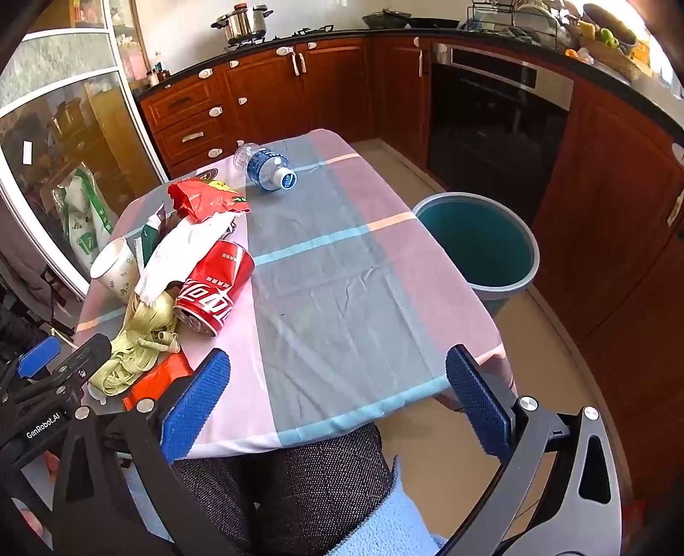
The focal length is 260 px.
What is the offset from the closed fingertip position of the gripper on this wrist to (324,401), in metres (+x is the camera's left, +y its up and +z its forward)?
(0.013, -0.068, 0.074)

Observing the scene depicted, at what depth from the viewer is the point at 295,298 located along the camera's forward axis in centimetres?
27.3

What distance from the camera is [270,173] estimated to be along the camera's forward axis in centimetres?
37.8

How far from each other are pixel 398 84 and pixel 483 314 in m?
1.21

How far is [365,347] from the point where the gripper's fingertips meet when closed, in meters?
0.11

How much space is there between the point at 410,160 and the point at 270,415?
131.7 centimetres

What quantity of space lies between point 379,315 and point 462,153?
0.86 m

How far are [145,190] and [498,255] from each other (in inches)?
53.89

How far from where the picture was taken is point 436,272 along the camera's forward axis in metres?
0.27

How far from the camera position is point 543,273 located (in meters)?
0.63

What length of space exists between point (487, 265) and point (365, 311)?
0.38 m

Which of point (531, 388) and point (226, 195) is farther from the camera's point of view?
point (531, 388)

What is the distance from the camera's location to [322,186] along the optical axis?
40.4 cm

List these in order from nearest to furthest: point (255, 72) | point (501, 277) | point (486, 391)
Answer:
point (486, 391) < point (501, 277) < point (255, 72)

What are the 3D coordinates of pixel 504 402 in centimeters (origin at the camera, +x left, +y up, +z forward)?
(-5.2, -3.9, 6.3)

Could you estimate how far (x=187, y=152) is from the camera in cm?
111.3

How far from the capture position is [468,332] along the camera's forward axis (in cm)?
22.6

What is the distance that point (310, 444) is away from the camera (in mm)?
196

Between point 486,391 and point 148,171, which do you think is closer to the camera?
point 486,391

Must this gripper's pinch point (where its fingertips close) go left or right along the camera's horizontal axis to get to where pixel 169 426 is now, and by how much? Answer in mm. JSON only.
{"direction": "left", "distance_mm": 51}

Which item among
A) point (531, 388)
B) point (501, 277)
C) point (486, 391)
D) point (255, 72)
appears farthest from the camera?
point (255, 72)

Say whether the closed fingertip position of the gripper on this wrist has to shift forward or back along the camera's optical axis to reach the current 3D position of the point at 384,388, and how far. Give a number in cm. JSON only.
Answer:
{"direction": "forward", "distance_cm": 7.5}

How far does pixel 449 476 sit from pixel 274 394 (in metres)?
0.59

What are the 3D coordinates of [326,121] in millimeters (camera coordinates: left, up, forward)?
(67, 845, 1270)

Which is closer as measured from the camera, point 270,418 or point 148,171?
point 270,418

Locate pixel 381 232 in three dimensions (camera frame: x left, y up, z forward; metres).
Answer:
(-0.053, 0.054, 0.322)

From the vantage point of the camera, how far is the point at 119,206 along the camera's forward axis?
0.82 metres
